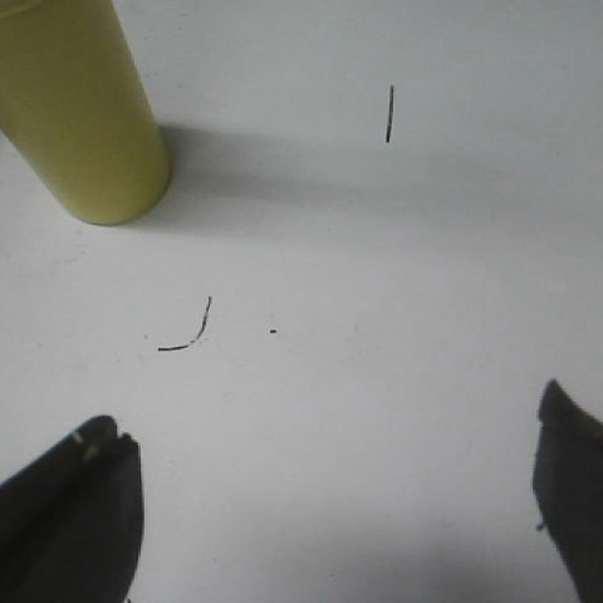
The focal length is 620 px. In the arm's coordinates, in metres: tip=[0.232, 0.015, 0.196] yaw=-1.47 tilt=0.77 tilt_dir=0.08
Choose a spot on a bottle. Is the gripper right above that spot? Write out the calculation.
Bottle: pixel (68, 106)
Where the gripper would land: (329, 515)
Gap right in the picture ≈ -0.098 m
Gap up in the picture ≈ 0.142 m
Picture right, in the arm's axes = (cos(yaw), sin(yaw)) = (cos(-1.47), sin(-1.47)) = (0.101, -0.995)
Picture up, in the arm's axes = (-sin(yaw), cos(yaw)) = (0.995, 0.101)
Move = gap right × picture right + gap up × picture up = -0.098 × (0.101, -0.995) + 0.142 × (0.995, 0.101) = (0.131, 0.112) m
Goal = tip + move = (0.232, 0.015) + (0.131, 0.112) = (0.363, 0.127) m
Distance to move = √(0.131² + 0.112²) = 0.172 m
Lined up (within 0.02 m)? 0.172 ≥ 0.02, so no
